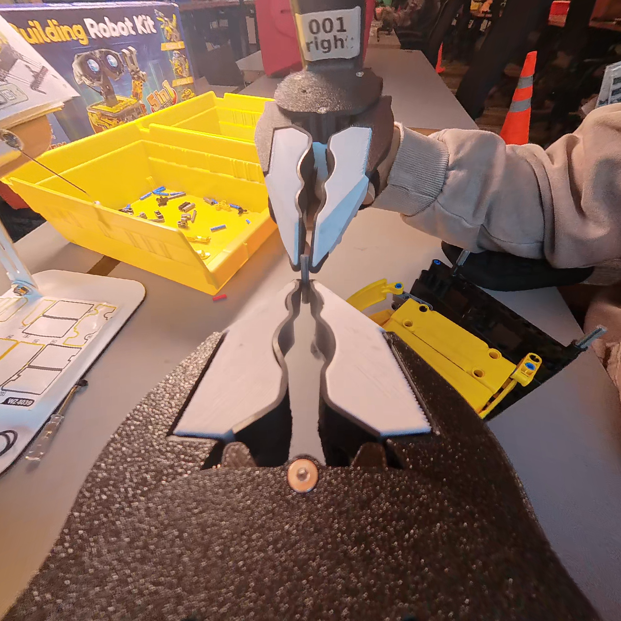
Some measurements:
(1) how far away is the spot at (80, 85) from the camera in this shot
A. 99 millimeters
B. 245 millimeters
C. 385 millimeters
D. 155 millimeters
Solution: C
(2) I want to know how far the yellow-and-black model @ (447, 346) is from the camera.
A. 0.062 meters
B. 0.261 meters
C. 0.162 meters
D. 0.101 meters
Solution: C
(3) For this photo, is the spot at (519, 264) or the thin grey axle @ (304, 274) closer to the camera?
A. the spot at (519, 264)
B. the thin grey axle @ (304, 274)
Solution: B
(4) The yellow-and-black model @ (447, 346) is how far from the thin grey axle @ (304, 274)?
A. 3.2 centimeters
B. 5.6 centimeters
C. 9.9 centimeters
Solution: C
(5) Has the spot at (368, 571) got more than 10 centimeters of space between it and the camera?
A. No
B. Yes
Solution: A
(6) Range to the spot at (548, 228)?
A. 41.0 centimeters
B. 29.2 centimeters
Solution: B
